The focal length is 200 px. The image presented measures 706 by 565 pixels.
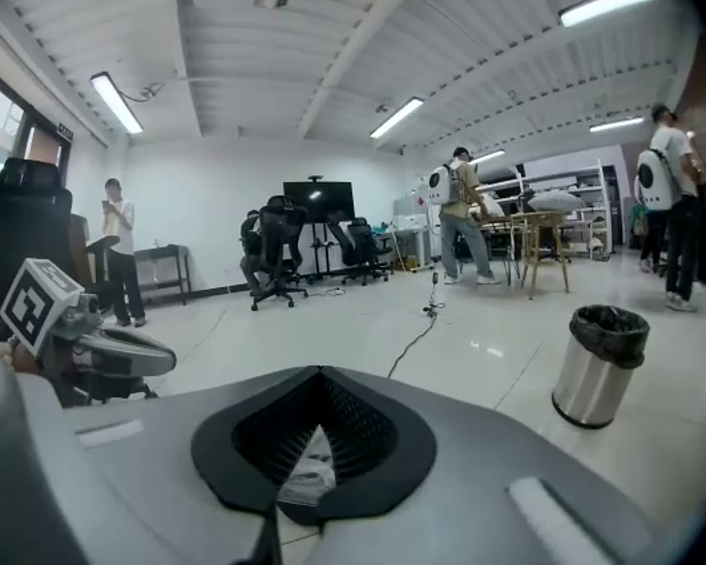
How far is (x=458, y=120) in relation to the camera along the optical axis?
10.463 feet

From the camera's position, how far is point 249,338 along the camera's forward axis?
1211 mm

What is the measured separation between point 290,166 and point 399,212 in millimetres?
2476

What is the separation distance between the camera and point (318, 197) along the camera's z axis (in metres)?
3.113

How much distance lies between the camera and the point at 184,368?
79.7cm

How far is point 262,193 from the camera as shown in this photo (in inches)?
117.86

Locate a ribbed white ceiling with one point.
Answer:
(338,35)

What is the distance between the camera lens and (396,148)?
4.405 meters

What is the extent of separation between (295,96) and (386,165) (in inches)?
102.39

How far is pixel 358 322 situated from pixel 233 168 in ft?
10.676

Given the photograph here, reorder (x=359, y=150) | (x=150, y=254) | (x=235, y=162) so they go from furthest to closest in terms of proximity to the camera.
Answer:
(x=359, y=150)
(x=235, y=162)
(x=150, y=254)

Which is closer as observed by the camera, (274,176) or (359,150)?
(274,176)

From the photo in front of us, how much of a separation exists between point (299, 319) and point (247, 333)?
1.372 feet

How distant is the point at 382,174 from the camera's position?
4.209 meters

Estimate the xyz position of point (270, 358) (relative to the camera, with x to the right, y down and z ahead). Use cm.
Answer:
(-42.7, 40.8, 96.7)

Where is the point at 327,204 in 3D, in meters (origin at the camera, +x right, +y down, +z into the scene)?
(-0.407, -1.325, 3.202)

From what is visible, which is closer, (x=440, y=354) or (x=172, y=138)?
(x=440, y=354)

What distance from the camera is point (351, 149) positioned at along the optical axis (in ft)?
12.412
